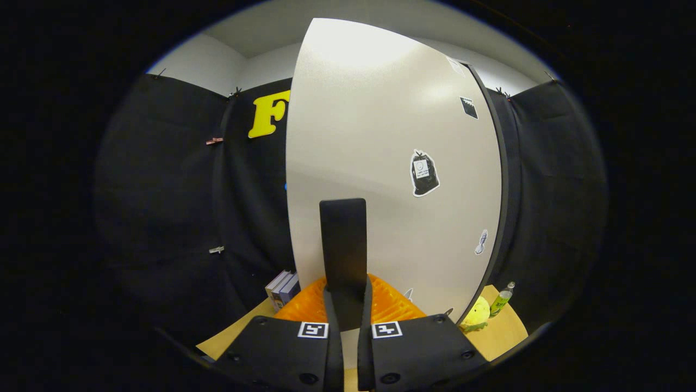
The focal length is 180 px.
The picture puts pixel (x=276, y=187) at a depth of 818 mm.
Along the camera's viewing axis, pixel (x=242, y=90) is 793 mm out.
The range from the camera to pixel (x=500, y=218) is 240 mm.
